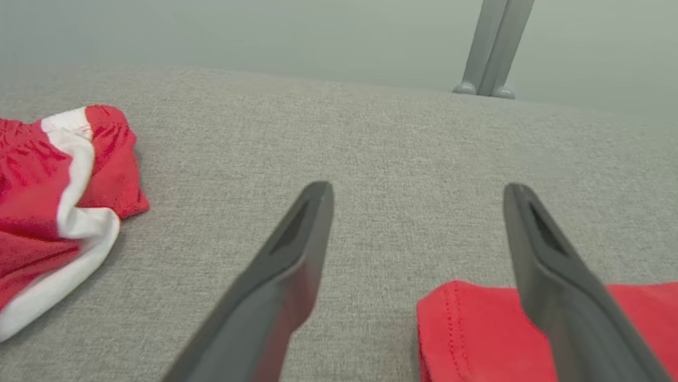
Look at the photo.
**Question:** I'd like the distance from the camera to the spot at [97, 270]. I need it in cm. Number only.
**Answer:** 21

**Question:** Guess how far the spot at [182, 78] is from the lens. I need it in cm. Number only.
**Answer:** 37

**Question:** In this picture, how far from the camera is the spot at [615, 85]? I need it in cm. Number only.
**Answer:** 67

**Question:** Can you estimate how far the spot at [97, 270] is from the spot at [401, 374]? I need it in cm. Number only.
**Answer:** 14

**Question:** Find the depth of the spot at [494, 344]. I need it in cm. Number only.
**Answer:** 16

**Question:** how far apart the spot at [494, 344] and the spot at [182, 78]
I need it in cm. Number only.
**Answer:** 32

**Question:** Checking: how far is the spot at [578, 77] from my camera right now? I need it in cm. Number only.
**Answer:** 67

